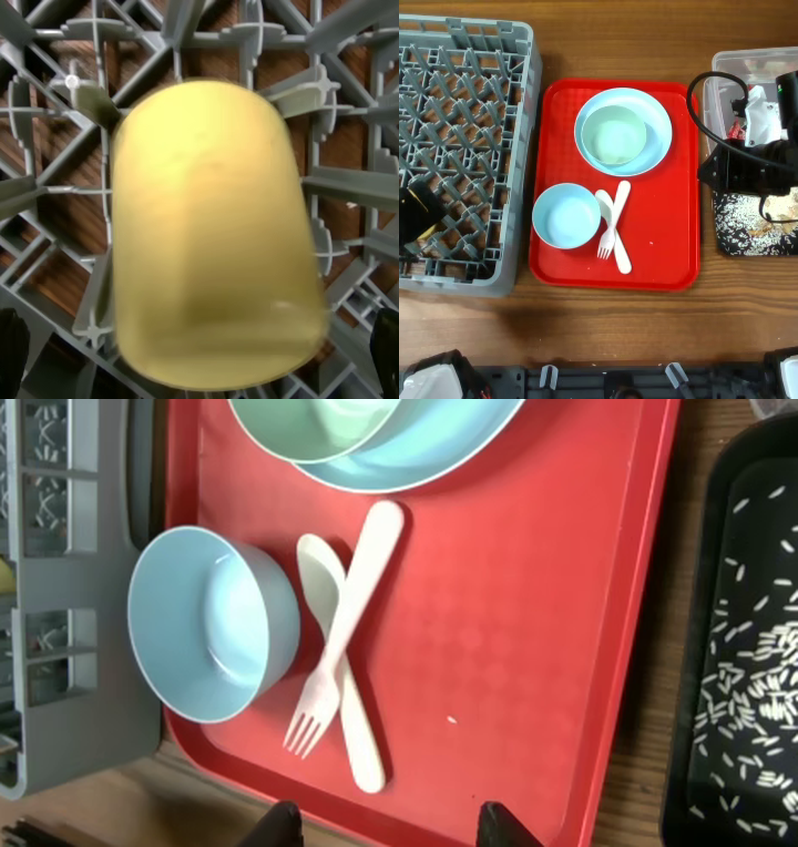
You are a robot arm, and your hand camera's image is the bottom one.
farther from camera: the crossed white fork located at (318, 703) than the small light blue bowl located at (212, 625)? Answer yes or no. No
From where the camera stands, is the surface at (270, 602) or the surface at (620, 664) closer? It's the surface at (620, 664).
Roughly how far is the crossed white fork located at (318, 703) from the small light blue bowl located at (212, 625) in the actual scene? Looks like 10.7 centimeters.
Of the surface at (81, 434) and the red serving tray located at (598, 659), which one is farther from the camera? That would be the surface at (81, 434).
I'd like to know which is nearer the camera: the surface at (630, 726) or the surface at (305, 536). The surface at (630, 726) is the nearer one.
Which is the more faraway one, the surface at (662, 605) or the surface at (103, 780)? My answer is the surface at (103, 780).
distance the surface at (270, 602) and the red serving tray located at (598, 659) approx 17.4 centimeters
